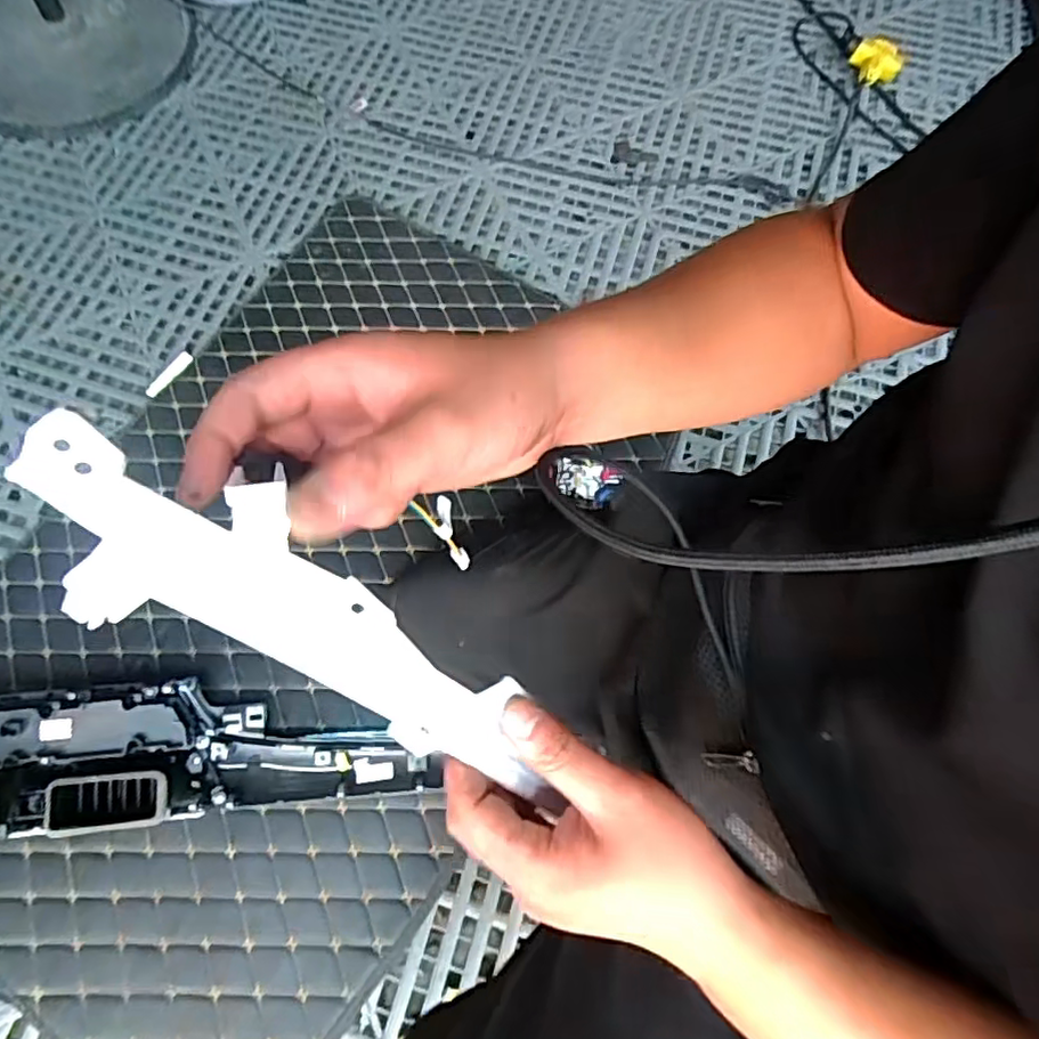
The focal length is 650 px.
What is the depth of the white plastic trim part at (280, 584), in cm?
24.9
